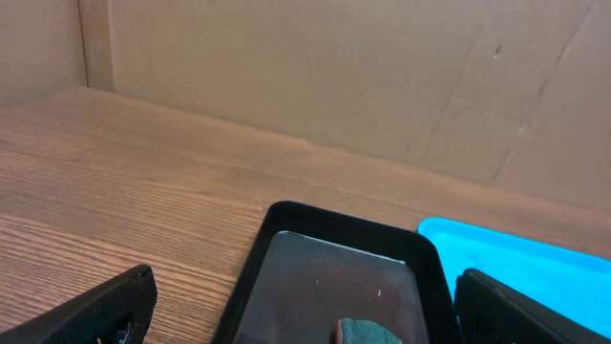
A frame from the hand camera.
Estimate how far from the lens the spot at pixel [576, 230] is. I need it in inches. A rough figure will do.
20
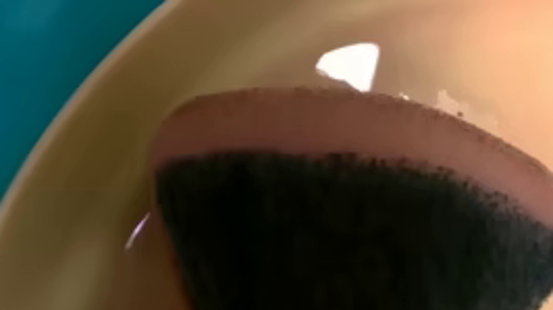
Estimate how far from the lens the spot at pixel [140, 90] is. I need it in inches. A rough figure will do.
4
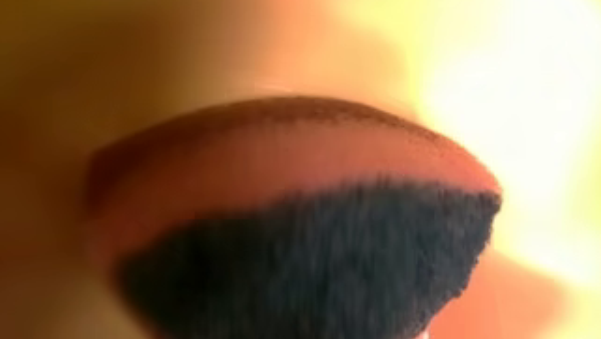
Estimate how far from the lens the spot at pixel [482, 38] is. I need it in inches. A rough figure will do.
4
